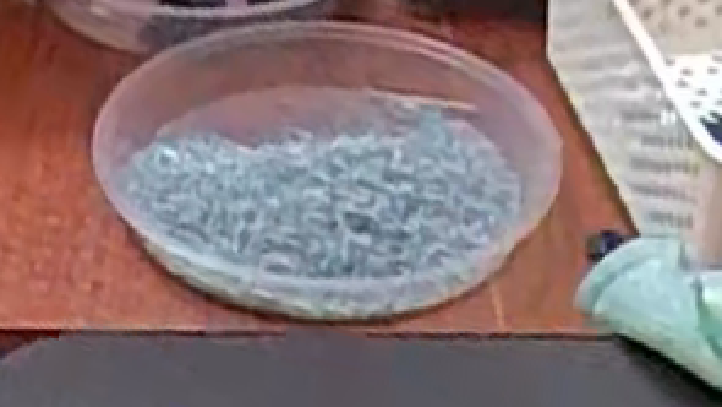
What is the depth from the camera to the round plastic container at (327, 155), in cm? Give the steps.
Opposite edges: (93, 173), (563, 173)
Real size across the view ≈ 25.5 cm
Size in the image = 563 − 93 = 470 px
Focal length ≈ 1710 px
Distance from the camera = focal length × real size / size in the image = 1710 × 25.5 / 470 = 92.8 cm
